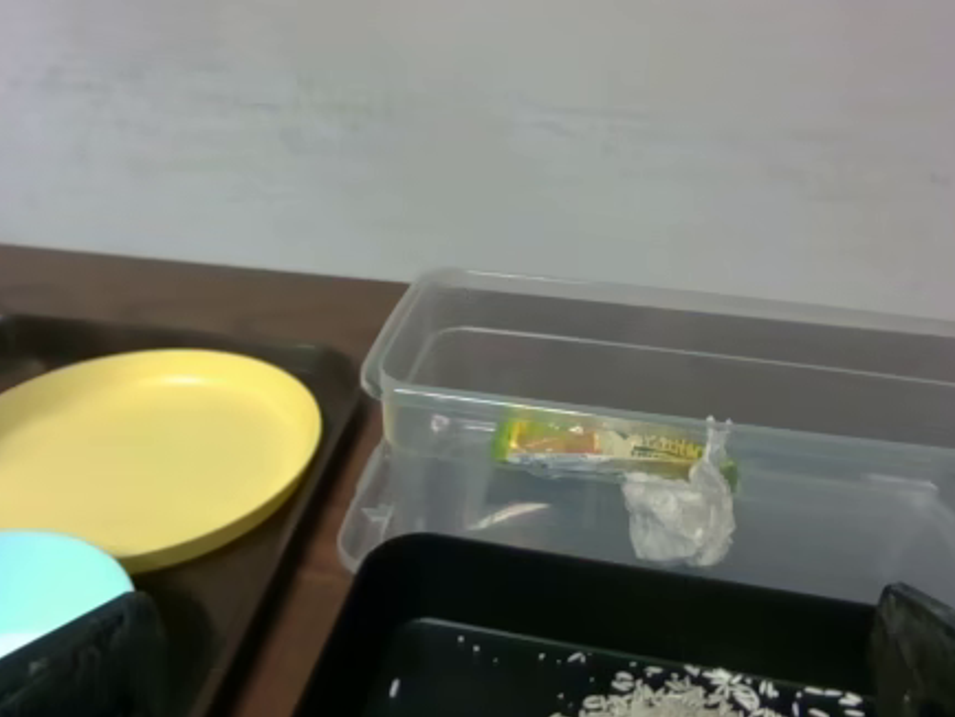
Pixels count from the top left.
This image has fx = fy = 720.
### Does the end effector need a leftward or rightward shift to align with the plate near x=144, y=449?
The lateral correction needed for the plate near x=144, y=449 is to the left.

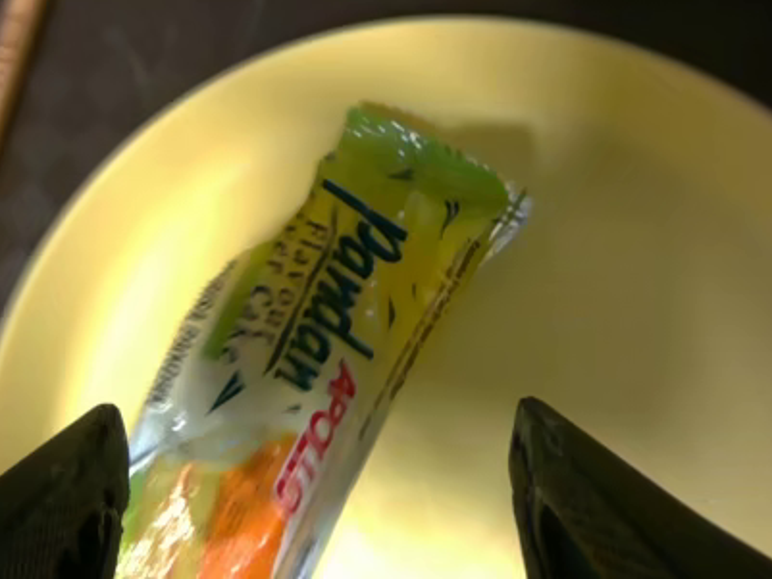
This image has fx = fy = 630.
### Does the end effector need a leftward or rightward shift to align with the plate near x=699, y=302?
The lateral correction needed for the plate near x=699, y=302 is to the right.

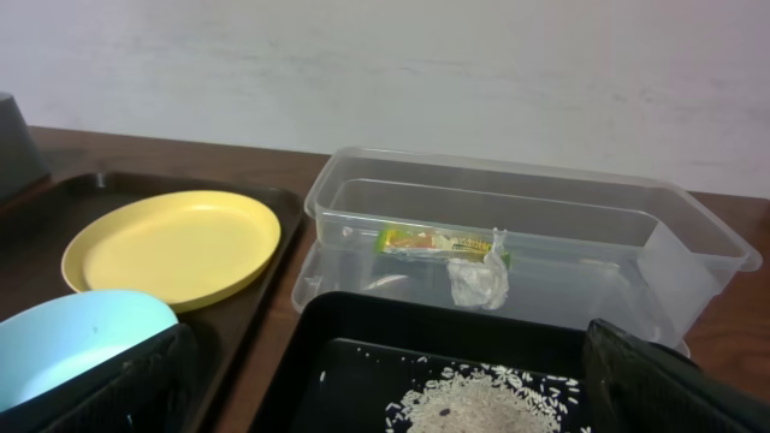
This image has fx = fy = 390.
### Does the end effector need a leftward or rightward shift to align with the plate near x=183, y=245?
The lateral correction needed for the plate near x=183, y=245 is to the left.

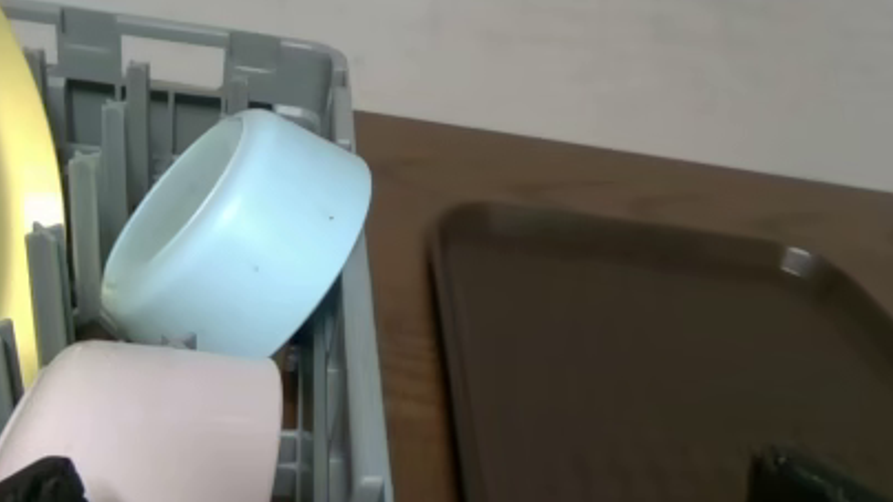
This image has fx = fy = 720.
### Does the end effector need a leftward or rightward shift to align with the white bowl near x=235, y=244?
The lateral correction needed for the white bowl near x=235, y=244 is to the left.

